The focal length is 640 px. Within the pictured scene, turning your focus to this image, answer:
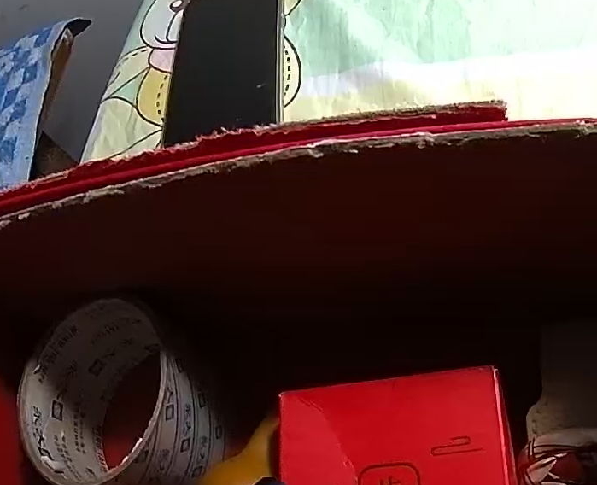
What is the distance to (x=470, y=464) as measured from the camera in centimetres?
17.0

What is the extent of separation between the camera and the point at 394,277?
204 millimetres

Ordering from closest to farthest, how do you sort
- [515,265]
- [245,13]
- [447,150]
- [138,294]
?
1. [447,150]
2. [515,265]
3. [138,294]
4. [245,13]

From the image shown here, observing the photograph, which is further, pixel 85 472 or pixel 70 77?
pixel 70 77

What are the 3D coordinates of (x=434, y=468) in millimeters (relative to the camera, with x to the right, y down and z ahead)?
(38, 65, 174)

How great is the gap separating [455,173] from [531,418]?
0.084 meters

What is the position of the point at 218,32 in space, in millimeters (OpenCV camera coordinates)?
(-53, -126, 373)

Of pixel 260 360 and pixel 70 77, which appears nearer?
pixel 260 360

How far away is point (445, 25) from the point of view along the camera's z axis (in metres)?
0.320

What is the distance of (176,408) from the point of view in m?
0.211

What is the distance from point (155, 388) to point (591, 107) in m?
0.230

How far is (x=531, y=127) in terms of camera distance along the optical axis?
0.134 m

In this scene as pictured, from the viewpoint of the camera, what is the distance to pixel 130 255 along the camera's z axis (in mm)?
205

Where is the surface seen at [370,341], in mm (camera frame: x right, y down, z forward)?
(27, 38, 240)

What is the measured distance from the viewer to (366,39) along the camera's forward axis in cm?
33.2

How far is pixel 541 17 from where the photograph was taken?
30.2 centimetres

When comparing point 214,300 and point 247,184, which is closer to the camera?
point 247,184

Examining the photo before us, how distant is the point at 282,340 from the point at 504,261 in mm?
102

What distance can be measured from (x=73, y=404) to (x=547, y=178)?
0.208 meters

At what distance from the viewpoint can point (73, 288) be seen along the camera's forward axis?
9.07 inches

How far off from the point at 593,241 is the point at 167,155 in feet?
0.391

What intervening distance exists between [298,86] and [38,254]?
6.76 inches

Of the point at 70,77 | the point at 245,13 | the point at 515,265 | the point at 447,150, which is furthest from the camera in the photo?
the point at 70,77
